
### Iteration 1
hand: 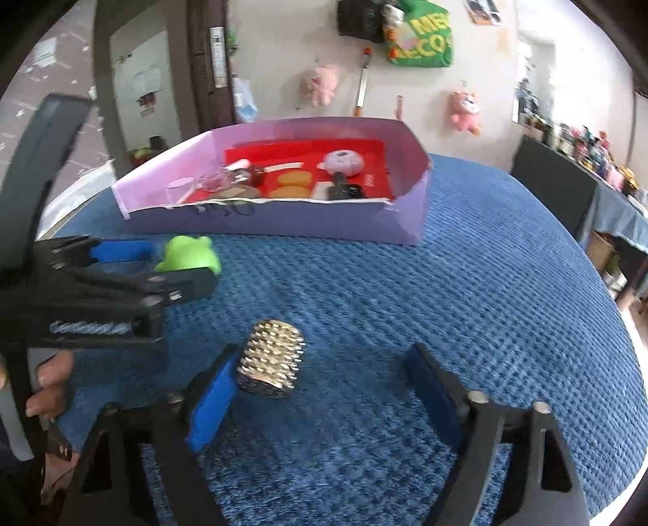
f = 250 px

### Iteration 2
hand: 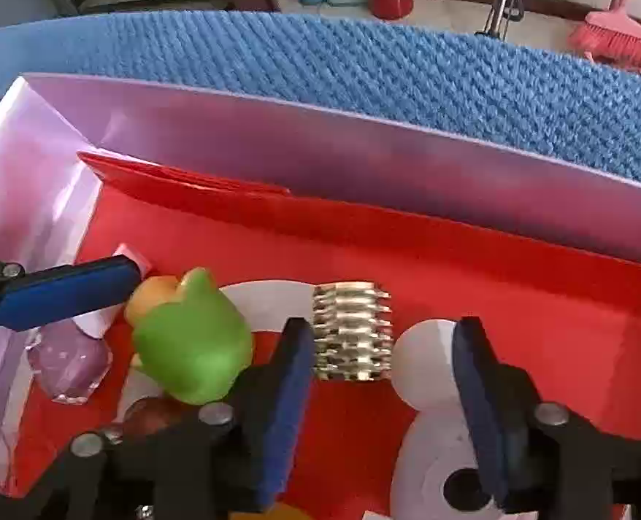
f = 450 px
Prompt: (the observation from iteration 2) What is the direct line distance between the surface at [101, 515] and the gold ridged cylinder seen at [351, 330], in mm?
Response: Approx. 94 mm.

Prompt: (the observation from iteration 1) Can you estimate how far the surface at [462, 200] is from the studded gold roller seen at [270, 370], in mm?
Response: Approx. 273 mm.


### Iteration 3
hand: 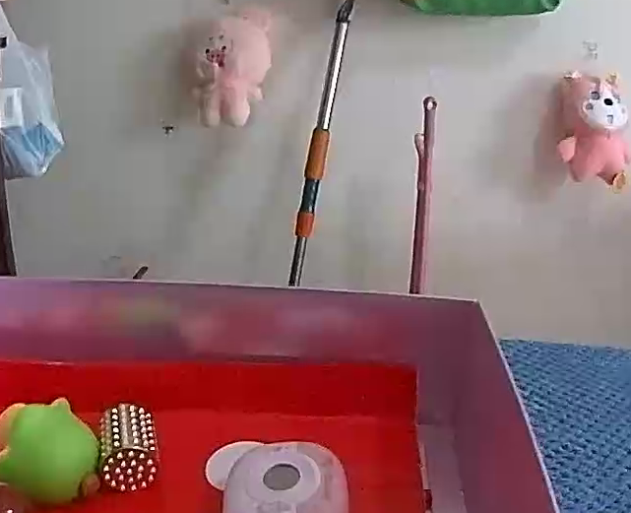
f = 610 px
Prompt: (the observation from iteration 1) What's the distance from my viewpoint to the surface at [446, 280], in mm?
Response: Approx. 156 mm.

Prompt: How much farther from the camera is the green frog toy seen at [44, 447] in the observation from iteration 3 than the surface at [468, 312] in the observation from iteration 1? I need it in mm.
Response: 77 mm.


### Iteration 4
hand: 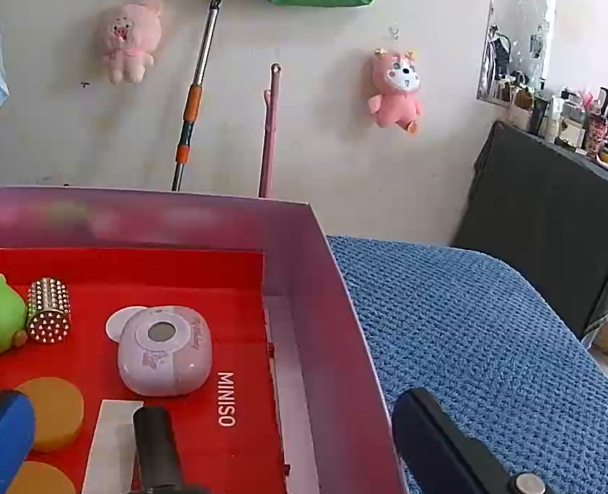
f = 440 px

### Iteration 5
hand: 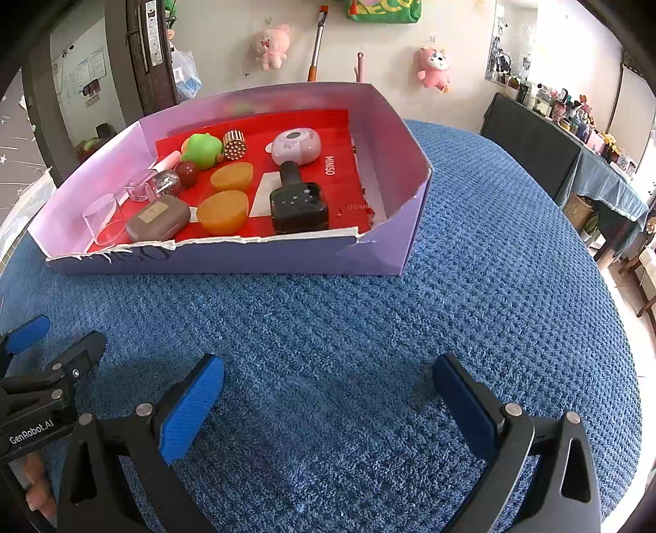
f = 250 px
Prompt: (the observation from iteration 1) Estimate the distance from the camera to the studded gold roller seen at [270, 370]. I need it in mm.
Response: Approx. 97 mm.

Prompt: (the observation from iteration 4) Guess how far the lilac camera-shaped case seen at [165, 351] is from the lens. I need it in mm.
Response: Approx. 188 mm.

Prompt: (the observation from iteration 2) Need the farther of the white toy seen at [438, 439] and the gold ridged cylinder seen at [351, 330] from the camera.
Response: The gold ridged cylinder.

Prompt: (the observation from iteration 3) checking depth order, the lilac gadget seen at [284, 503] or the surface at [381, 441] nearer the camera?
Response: The lilac gadget seen at [284, 503].

